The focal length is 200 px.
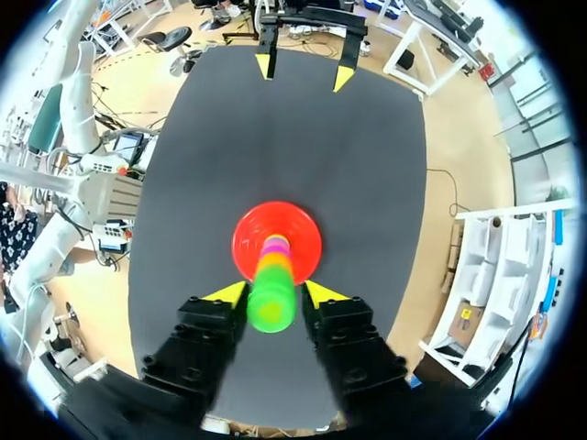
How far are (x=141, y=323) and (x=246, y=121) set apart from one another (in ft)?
1.97

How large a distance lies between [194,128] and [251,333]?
0.49m

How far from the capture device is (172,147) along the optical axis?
0.39 m

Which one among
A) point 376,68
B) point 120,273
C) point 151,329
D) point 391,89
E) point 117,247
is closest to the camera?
point 151,329

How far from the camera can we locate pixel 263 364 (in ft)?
1.18

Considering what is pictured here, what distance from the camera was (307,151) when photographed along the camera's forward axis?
1.268ft

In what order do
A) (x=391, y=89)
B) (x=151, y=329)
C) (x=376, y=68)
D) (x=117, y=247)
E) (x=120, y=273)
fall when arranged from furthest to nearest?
(x=376, y=68) > (x=120, y=273) > (x=117, y=247) > (x=391, y=89) > (x=151, y=329)

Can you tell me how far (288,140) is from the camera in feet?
1.27

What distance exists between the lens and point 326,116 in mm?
391

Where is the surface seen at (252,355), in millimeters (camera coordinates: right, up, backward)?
(-70, -330, -363)

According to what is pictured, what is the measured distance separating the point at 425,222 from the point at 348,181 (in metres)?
1.07

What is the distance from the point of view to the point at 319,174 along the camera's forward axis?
0.38 m

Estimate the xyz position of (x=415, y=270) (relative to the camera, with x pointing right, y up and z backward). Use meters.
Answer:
(0.886, -0.379, -1.039)

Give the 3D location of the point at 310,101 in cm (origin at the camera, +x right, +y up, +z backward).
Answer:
(6.5, 26.3, -39.4)

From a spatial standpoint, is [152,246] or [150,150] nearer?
[152,246]

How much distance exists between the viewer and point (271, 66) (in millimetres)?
198

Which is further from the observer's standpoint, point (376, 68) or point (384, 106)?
point (376, 68)

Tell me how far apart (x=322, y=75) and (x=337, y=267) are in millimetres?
466

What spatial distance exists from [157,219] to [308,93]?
46.2 cm

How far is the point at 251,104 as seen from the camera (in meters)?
0.39

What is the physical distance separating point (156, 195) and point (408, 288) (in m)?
1.42

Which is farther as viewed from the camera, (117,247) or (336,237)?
(117,247)

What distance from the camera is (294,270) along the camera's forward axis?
352mm
